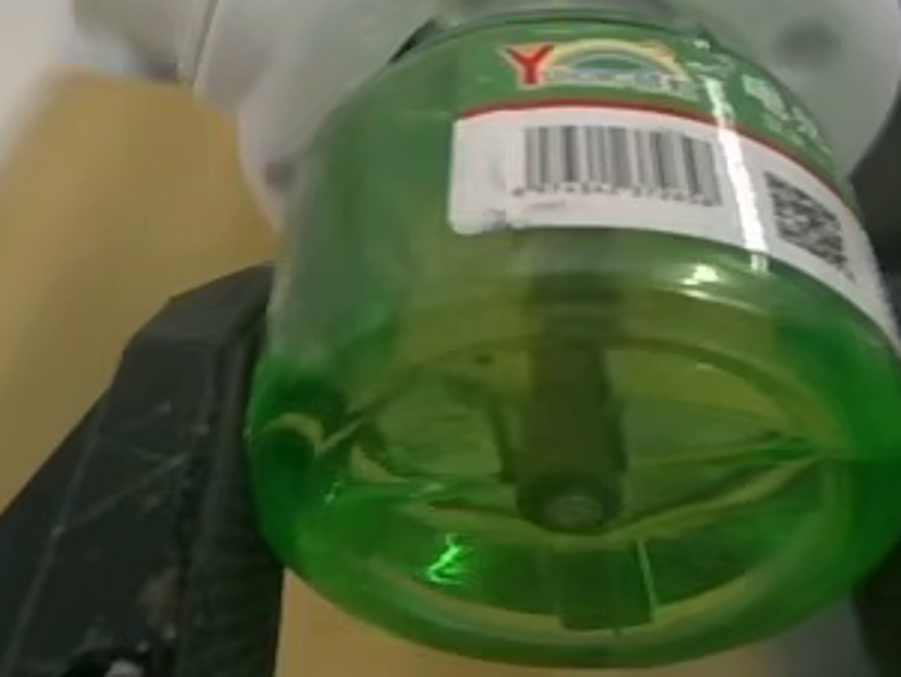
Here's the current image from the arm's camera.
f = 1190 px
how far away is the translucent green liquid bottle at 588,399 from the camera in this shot 6.9 cm.
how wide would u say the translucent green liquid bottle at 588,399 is 3.8 cm.
